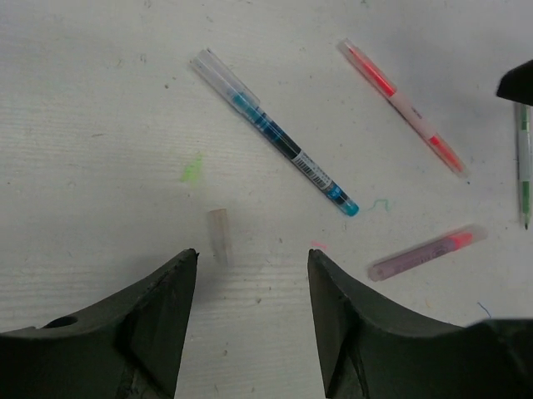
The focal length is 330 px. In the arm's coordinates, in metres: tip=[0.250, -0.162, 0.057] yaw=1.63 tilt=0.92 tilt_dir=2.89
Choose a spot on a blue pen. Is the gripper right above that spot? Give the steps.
Blue pen: pixel (275, 141)
Where the gripper would land: (226, 244)
Offset right in the image ≈ 0.029 m
Offset up in the image ≈ 0.063 m
Image right, in the arm's axes = (cos(yaw), sin(yaw)) = (cos(1.63), sin(1.63)) = (-0.059, 0.998)
Image up, in the arm's axes = (-sin(yaw), cos(yaw)) = (-0.998, -0.059)
Move = offset right × image right + offset up × image up = 0.029 × (-0.059, 0.998) + 0.063 × (-0.998, -0.059) = (-0.065, 0.025) m
New position = tip + move = (0.250, -0.162) + (-0.065, 0.025) = (0.185, -0.137) m
Distance to move = √((-0.065)² + 0.025²) = 0.070 m
Lined up (within 0.02 m)? 0.070 ≥ 0.02, so no
